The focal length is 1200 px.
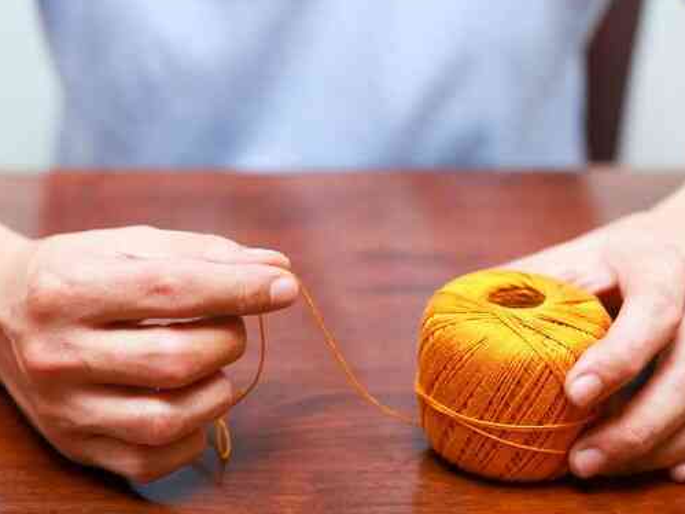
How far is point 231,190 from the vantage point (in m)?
0.86

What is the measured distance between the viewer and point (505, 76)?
1001 millimetres

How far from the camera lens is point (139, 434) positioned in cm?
51

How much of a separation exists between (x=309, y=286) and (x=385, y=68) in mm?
306

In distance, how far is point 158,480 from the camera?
55 cm

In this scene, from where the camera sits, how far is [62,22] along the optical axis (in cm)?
98

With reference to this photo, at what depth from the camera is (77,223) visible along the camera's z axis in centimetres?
80

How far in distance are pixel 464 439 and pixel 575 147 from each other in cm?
63

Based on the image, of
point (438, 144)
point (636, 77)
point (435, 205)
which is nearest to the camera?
point (435, 205)

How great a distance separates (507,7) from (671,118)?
99 centimetres

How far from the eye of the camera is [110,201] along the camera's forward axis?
838 mm

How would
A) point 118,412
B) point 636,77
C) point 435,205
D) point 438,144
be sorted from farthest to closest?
point 636,77 > point 438,144 > point 435,205 > point 118,412

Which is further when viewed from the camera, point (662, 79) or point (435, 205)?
point (662, 79)

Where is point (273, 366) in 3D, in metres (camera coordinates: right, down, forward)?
(-0.04, 0.06, 0.65)

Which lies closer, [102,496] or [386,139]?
[102,496]

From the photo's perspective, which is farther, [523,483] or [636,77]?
[636,77]

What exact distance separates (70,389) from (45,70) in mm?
1358

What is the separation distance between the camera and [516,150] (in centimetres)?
105

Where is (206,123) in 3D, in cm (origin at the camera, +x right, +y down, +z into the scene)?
(-11, -11, 99)

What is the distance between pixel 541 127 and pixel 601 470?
56cm

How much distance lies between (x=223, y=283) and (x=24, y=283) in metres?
0.10

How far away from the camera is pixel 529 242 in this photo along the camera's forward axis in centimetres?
79

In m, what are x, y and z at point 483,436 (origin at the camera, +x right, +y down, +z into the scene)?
(0.06, 0.08, 0.54)
